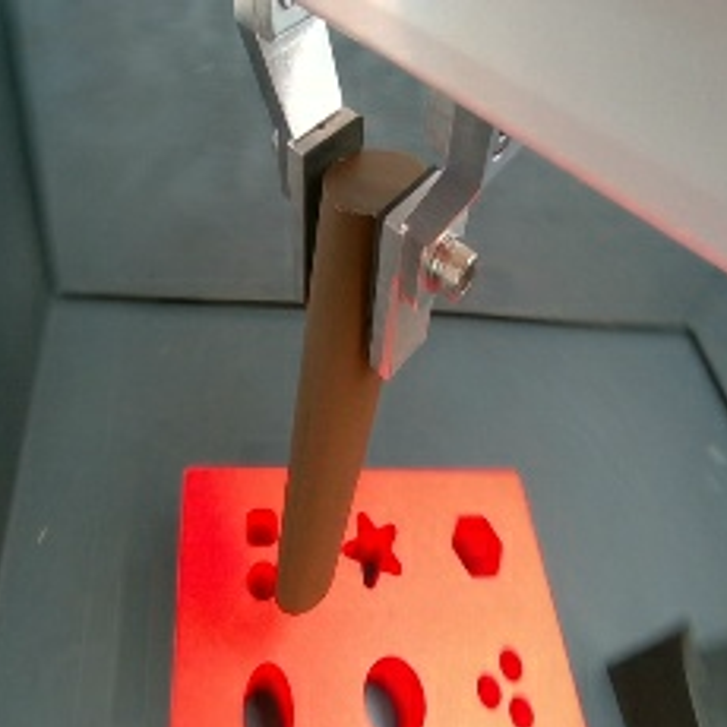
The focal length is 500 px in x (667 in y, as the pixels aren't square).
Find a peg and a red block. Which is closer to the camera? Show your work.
Peg: at (327, 396), depth ≈ 14.2 cm
Red block: at (437, 665), depth ≈ 28.1 cm
Compare the depths: 14.2 < 28.1
Closer to the camera: peg
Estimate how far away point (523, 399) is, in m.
0.455
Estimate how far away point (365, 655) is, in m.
0.276
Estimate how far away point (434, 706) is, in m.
0.271
